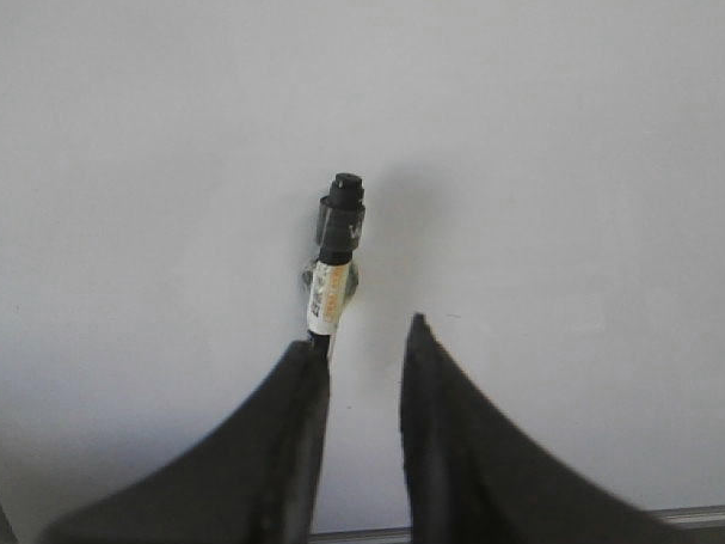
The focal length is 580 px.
Under 10 in from the camera, pixel (229, 330)?
=> No
closer one? pixel (213, 236) / pixel (487, 61)
=> Pixel (487, 61)
Determine whether pixel (190, 61) is located at a distance greater than 20 in from the camera.
=> No
In this picture, how far from the camera is pixel (689, 401)?
=> Approximately 13.7 in
How far into the scene is pixel (676, 200), counting from the camera?
=> Approximately 11.4 in
